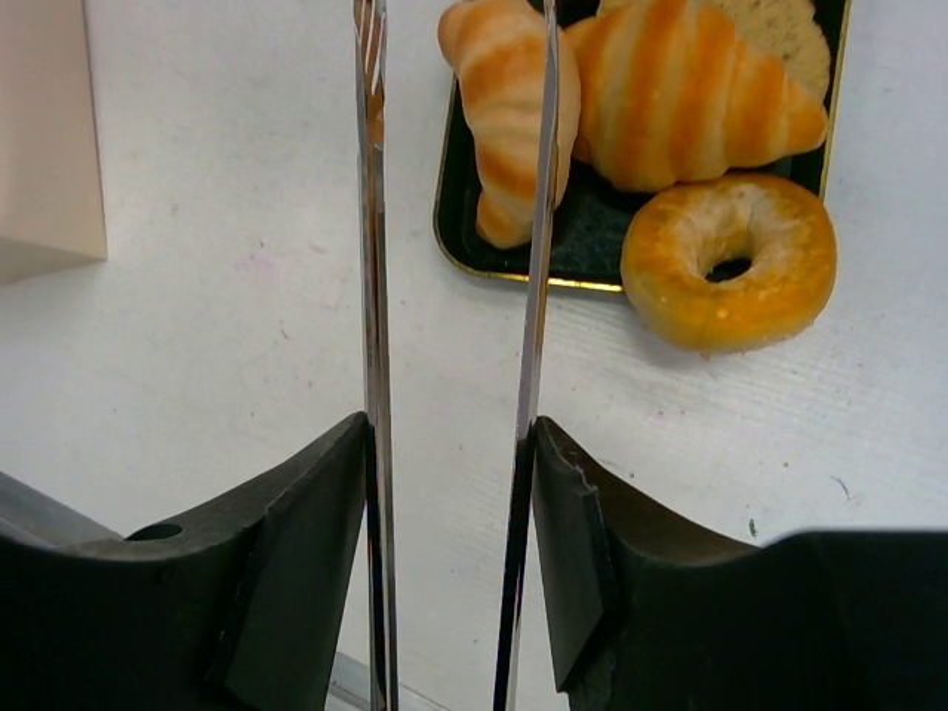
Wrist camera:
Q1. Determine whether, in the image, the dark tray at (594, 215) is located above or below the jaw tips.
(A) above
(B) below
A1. A

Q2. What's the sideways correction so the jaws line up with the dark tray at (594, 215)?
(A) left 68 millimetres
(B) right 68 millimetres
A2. B

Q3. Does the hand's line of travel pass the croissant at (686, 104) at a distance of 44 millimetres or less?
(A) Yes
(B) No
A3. B

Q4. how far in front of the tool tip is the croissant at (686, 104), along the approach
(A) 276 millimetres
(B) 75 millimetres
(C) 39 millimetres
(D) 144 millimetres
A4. D

